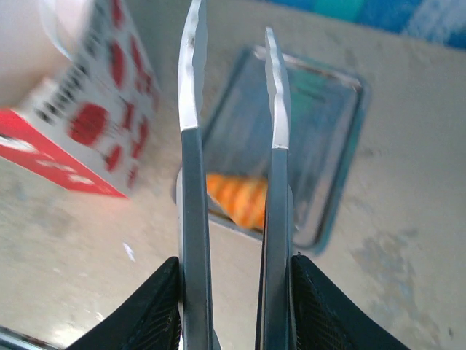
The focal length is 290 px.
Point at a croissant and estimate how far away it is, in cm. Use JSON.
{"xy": [238, 195], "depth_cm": 42.1}
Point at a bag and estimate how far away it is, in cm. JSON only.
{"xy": [76, 130], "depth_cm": 28.0}
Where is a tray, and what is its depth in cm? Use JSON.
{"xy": [329, 98], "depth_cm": 52.6}
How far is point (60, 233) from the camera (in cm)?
44.9
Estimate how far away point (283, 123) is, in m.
0.107
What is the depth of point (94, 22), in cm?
26.4
